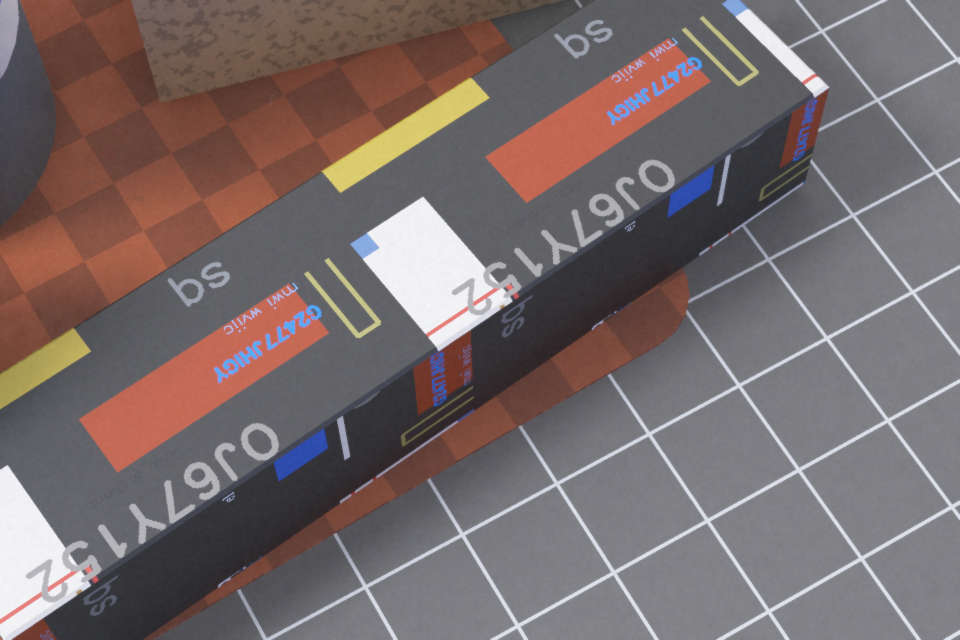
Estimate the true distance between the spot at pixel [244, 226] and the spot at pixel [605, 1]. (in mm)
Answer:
approximately 94 mm
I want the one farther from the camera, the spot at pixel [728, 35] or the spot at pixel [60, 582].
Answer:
the spot at pixel [728, 35]
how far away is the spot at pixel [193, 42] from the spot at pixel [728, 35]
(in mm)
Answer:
approximately 122 mm
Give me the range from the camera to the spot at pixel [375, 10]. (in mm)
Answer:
approximately 451 mm
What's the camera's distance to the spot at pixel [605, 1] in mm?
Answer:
approximately 421 mm
